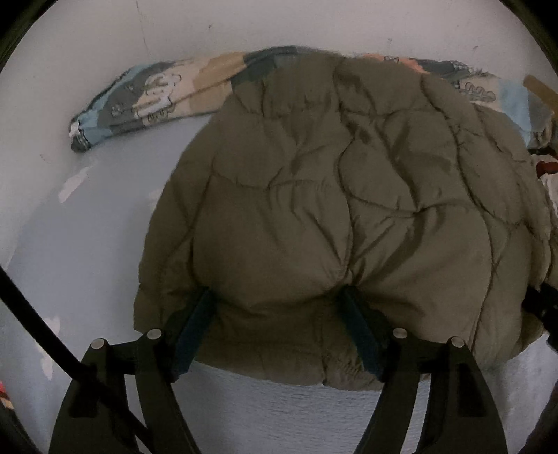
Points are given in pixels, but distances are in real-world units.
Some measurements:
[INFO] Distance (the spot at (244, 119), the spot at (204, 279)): 14.6 cm
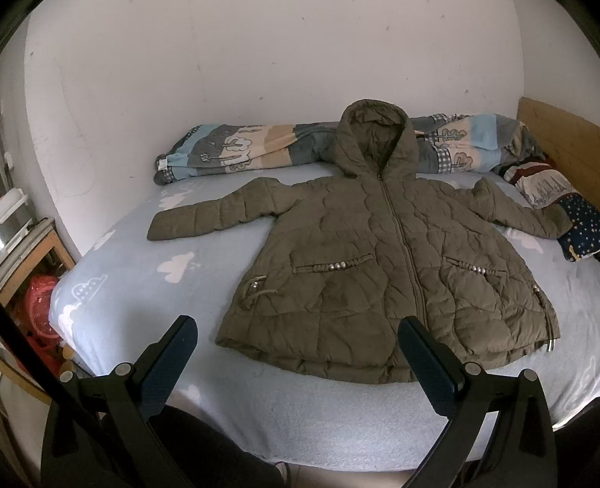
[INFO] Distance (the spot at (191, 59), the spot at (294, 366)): 152.6 cm
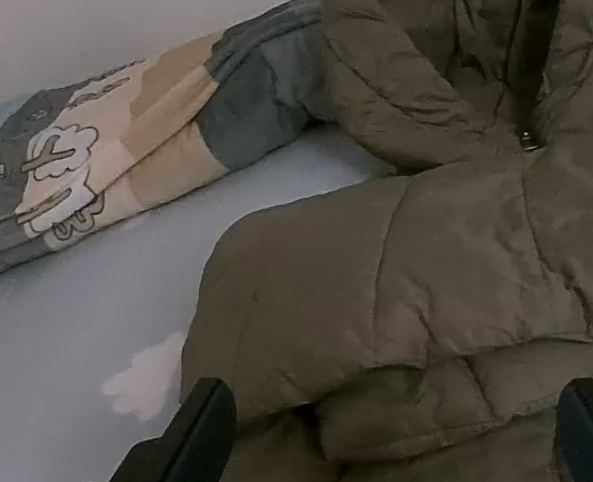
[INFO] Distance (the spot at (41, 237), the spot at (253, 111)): 32.8 cm
